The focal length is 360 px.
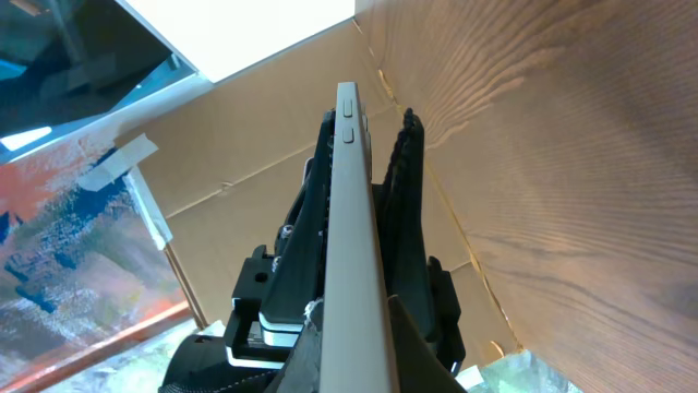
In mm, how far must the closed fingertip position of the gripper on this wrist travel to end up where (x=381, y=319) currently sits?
29

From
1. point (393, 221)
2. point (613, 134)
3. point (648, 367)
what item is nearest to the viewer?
point (393, 221)

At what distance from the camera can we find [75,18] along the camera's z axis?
54.7 centimetres

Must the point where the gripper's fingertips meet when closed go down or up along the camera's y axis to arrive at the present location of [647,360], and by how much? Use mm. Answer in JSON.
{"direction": "down", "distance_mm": 130}

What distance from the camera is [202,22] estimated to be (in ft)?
2.033

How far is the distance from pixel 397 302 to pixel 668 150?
0.241 m

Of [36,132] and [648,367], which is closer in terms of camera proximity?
[648,367]

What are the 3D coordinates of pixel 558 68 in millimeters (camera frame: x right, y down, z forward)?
(168, -100, 277)

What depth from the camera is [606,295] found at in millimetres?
360

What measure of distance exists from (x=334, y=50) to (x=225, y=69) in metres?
0.239

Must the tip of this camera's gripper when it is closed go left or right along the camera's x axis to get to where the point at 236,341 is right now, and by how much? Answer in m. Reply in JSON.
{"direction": "left", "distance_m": 0.044}

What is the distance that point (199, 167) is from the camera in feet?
2.522

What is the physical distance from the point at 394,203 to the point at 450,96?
16.49 inches

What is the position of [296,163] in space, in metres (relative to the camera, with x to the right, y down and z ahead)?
(-0.106, -0.067, 0.764)

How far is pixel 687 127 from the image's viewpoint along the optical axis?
204 mm

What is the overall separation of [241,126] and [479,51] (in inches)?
21.31

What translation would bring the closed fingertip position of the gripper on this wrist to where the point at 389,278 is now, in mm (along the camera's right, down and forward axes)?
(15, -7, 23)

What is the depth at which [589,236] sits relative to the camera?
34.1 centimetres

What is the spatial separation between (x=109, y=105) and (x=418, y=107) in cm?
67.0

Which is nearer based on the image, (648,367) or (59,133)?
(648,367)

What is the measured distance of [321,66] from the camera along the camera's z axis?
0.770 m

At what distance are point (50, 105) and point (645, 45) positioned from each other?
101.6cm

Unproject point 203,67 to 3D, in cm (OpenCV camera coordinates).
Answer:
(-29.3, -26.3, 72.8)

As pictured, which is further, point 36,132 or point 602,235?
point 36,132

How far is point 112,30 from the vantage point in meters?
0.622

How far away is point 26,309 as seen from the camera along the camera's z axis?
2.512 feet

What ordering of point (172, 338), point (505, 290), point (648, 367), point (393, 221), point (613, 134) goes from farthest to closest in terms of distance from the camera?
point (172, 338), point (505, 290), point (648, 367), point (613, 134), point (393, 221)
